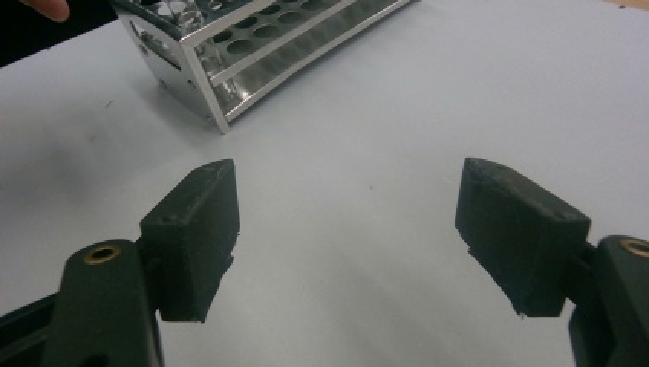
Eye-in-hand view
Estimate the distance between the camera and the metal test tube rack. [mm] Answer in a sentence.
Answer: The camera is 211 millimetres from the metal test tube rack.
